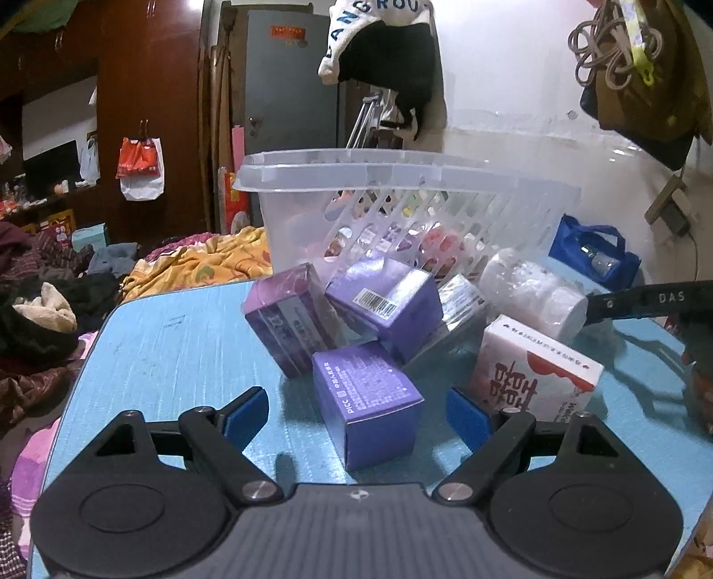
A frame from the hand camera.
Q: Pixel (194, 106) — depth in mm?
A: 1717
Q: Pixel (178, 278) and pixel (424, 181): which one is nearer to the camera?
A: pixel (424, 181)
Q: Determine whether pixel (592, 147) is positioned farther from the camera than pixel (292, 134).
A: no
Q: Estimate the camera's range to pixel (189, 87). (in mm)
A: 1628
Q: Camera distance of pixel (562, 460) in mm?
A: 64
